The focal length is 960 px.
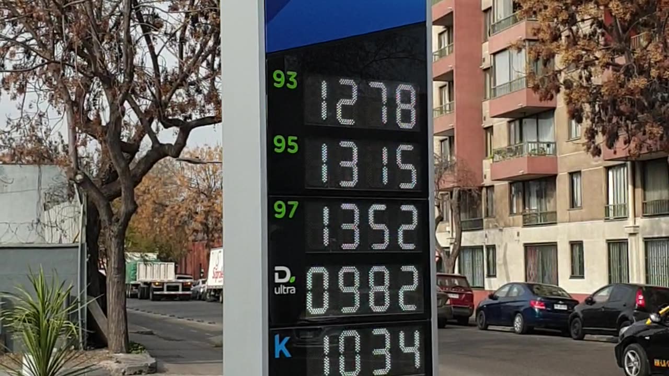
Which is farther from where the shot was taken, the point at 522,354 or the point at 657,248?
the point at 657,248

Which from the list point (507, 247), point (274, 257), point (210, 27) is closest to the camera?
point (274, 257)

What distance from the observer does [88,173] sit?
24.0 meters

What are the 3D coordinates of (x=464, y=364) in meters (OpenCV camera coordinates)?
(2.56, 3.47, 18.83)

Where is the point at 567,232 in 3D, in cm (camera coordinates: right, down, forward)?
(943, 179, 3875)

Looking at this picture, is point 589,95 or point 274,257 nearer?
point 274,257

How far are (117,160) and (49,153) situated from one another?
11.1 feet

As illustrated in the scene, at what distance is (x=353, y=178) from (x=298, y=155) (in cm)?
37

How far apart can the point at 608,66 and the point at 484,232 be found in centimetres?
2425

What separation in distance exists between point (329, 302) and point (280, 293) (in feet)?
1.00

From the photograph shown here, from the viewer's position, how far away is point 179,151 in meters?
19.5

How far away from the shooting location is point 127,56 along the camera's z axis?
17734 mm

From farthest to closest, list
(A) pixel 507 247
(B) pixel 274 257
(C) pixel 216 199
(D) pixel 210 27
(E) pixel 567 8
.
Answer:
(C) pixel 216 199 > (A) pixel 507 247 > (E) pixel 567 8 > (D) pixel 210 27 > (B) pixel 274 257

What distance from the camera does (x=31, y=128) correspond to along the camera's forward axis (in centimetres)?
1903

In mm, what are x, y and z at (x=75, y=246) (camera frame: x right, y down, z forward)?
(-5462, 1240, 20172)

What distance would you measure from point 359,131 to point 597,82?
2851 cm

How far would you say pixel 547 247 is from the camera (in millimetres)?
40594

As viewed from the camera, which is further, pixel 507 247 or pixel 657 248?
pixel 507 247

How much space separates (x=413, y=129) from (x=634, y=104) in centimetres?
1783

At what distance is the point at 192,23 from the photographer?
18.7 metres

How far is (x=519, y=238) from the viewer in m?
42.5

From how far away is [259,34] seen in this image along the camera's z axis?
5316mm

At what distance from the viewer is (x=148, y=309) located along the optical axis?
52.7 metres
